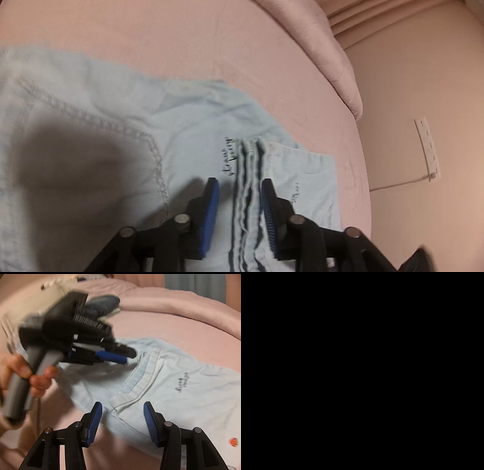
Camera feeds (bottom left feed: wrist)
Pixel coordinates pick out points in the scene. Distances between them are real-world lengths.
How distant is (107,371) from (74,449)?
0.16 metres

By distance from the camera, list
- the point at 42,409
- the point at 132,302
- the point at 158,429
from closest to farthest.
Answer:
the point at 158,429, the point at 42,409, the point at 132,302

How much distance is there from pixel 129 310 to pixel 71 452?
635 millimetres

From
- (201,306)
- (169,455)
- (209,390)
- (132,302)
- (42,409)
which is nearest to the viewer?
(169,455)

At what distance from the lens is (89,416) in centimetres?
9.4

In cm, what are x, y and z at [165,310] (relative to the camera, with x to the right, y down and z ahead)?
(21.0, -29.7, 41.1)

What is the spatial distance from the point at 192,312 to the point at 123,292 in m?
0.77

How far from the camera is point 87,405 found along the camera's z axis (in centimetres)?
16.6

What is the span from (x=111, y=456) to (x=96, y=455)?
26mm

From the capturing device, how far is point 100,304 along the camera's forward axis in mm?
484

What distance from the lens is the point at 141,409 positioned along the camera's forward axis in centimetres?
14.8

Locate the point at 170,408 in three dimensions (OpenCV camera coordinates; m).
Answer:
(0.074, 0.053, 0.138)

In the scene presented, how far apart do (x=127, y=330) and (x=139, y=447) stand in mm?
354

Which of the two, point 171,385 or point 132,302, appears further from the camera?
point 132,302

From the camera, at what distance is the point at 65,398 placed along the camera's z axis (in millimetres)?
200

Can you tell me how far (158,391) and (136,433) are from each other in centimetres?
7.4

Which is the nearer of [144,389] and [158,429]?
[158,429]

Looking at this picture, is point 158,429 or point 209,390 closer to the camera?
point 158,429

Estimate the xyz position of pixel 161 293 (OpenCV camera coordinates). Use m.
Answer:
(0.335, -0.662, 0.652)

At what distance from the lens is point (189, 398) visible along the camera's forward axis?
0.452 ft

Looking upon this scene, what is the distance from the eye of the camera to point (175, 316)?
39.4 cm

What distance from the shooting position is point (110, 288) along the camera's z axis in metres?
0.79

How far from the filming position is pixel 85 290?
0.70 m
